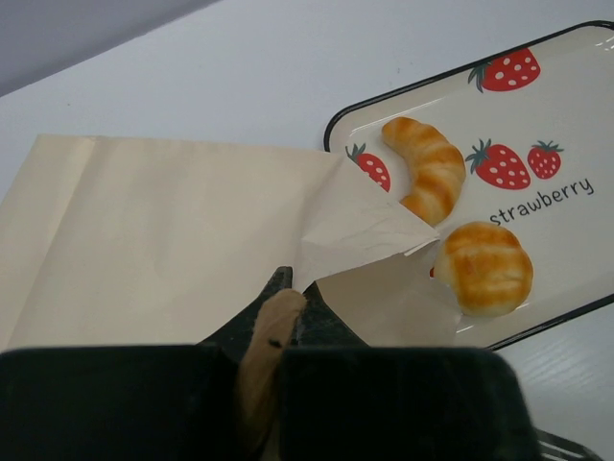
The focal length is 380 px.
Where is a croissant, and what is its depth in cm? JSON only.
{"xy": [436, 163], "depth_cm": 33.3}
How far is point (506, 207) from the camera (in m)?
0.359
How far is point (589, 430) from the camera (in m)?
0.304
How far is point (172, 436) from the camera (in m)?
0.031
